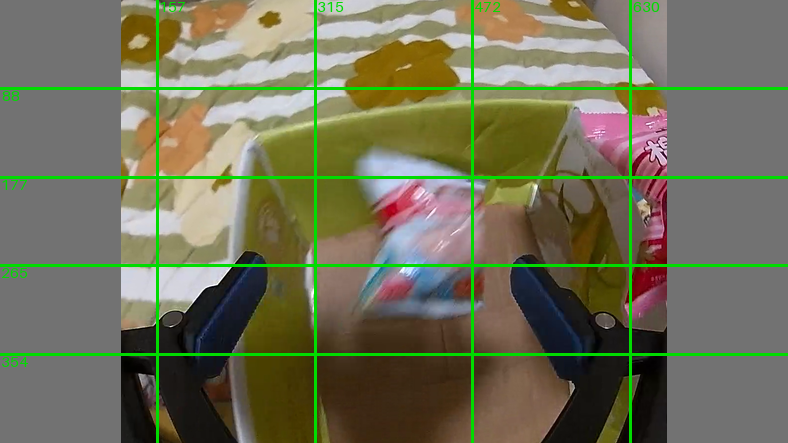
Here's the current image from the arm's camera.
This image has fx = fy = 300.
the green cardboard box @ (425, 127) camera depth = 20.6 centimetres.
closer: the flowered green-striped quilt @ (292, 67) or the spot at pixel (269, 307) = The spot at pixel (269, 307).
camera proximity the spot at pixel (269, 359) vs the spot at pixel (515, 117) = The spot at pixel (269, 359).
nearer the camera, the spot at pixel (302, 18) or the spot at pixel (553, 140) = The spot at pixel (553, 140).
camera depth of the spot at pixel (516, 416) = 21.7 centimetres.
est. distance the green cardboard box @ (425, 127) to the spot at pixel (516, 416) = 26.0 centimetres.
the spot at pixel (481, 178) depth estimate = 25.9 centimetres.
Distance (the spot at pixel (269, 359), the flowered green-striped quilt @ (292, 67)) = 67.1 centimetres.
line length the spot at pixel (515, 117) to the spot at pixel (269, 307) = 21.6 centimetres.
